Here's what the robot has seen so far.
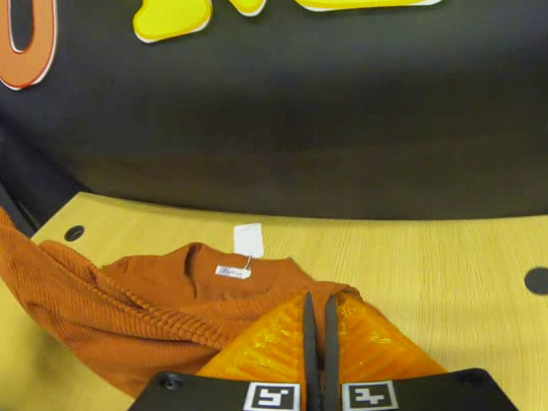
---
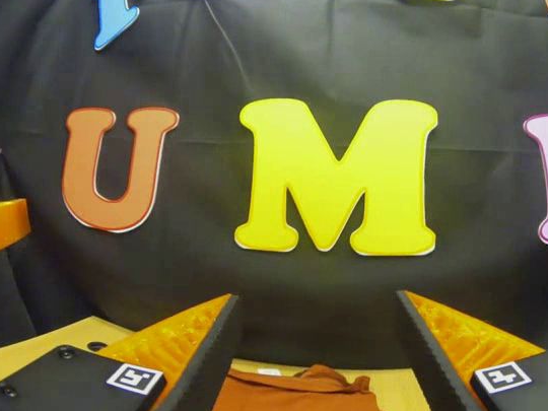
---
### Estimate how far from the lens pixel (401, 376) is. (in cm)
62.2

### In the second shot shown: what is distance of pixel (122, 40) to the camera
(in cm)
67.4

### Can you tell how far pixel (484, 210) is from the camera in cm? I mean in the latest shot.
52.2

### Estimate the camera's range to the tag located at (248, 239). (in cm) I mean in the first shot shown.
54.2

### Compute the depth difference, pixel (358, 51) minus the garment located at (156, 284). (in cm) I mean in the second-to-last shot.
-19.0

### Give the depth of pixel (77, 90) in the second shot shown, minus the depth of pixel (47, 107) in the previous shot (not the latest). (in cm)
19.3

